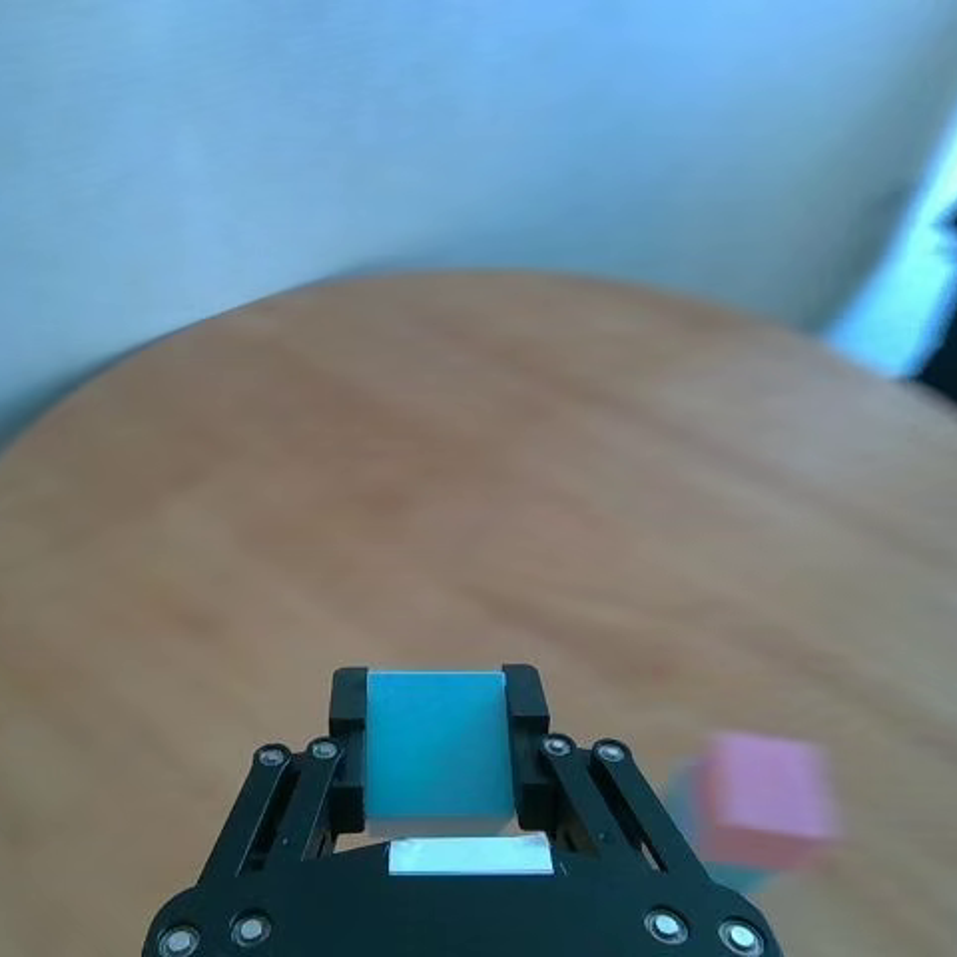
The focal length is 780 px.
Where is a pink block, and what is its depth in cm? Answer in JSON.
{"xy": [766, 806], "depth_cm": 23.2}
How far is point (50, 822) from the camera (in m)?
0.283
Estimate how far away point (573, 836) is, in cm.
12.9
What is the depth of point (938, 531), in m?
0.388
